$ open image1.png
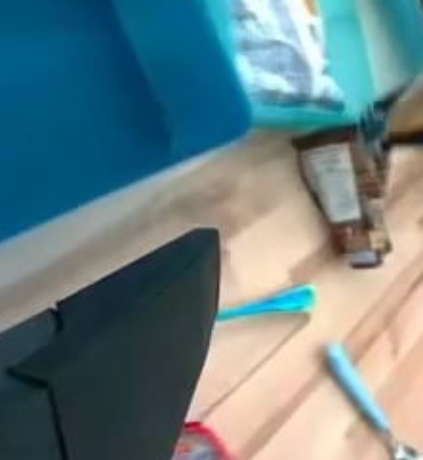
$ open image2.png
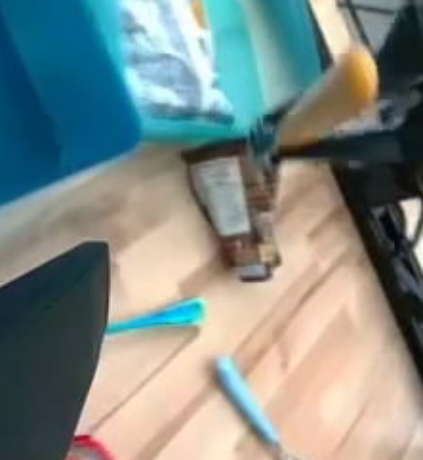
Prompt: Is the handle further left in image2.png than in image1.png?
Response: Yes

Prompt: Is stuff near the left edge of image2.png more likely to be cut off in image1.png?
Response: No

